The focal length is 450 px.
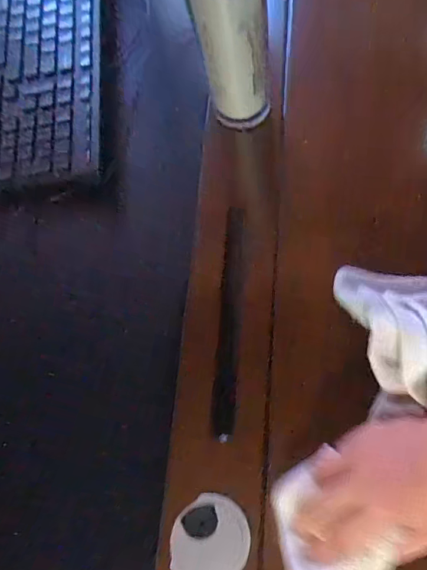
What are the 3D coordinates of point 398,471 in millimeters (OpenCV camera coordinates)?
(126, 128, 275)

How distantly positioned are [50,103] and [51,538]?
0.414m

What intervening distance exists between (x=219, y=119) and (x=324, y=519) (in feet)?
1.289

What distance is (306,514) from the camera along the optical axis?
0.303 metres

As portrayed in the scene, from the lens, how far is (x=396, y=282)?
0.381 metres

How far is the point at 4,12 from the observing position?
1.917ft

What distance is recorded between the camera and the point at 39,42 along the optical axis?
22.09 inches

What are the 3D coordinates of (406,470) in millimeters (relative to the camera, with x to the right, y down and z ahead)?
(131, 127, 273)

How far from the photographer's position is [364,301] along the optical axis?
34.7cm

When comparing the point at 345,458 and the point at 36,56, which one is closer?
the point at 345,458

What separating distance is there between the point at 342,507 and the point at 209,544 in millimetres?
116

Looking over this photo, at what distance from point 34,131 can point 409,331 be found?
1.353 feet

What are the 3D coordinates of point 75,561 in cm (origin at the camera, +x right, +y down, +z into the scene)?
(-11.1, 23.0, 36.5)

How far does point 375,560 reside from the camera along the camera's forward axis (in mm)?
276

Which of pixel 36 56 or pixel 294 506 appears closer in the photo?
pixel 294 506

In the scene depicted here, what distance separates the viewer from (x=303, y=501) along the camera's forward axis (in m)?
0.309

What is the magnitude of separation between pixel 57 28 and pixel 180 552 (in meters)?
0.538

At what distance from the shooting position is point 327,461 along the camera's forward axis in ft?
1.038

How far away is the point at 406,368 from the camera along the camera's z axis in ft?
1.010

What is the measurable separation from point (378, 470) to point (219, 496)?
0.443ft
